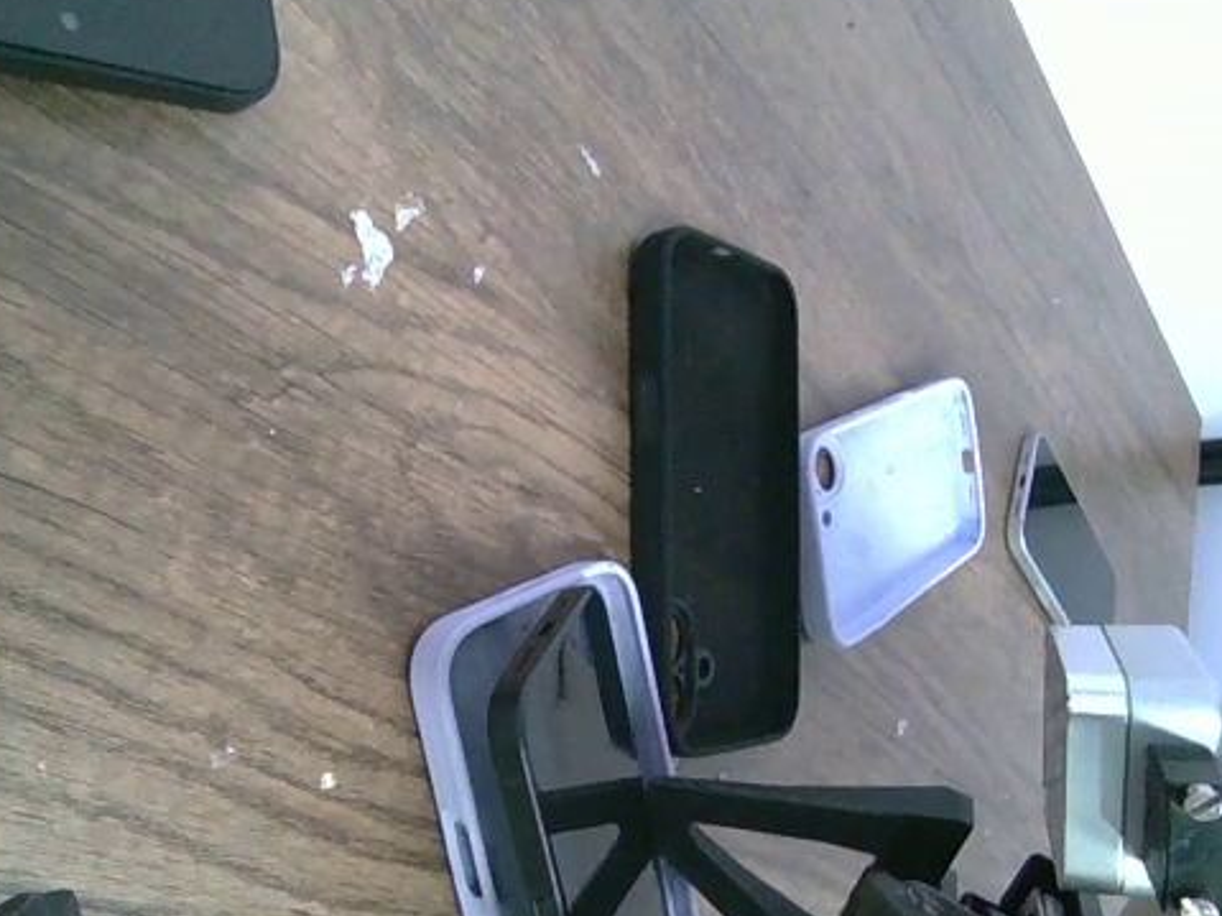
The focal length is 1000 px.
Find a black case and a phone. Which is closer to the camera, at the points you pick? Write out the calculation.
Black case: pixel (713, 307), depth ~ 30.4 cm
Phone: pixel (1057, 549), depth ~ 52.3 cm
Compare the depths: 30.4 < 52.3
Closer to the camera: black case
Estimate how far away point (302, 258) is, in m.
0.21
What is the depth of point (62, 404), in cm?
17.3
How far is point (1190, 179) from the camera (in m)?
0.59
